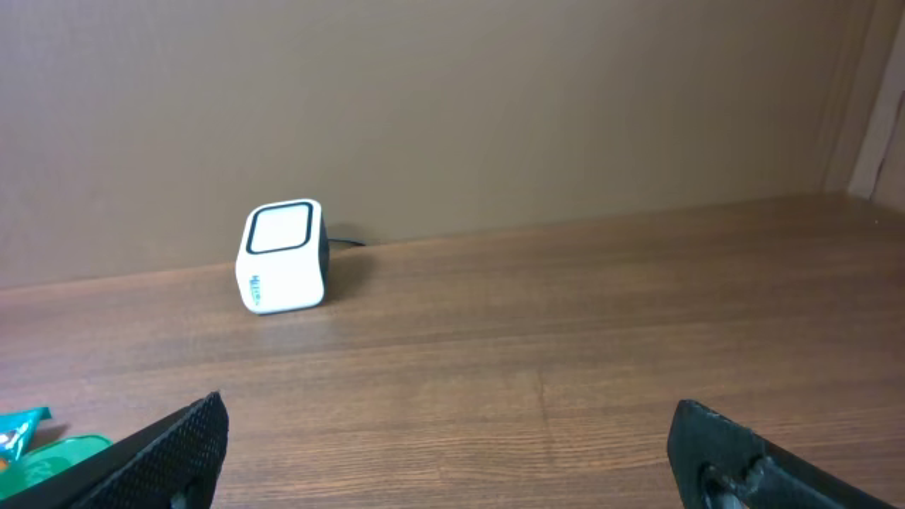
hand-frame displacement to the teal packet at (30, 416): Left 0.34 m; down 0.20 m; forward 0.20 m
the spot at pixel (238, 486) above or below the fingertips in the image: Below
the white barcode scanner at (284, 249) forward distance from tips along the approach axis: 0.38 m
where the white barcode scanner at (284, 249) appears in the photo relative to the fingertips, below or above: Above
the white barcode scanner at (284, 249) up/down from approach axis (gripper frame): Down 0.13 m
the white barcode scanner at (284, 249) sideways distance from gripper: Left 0.18 m
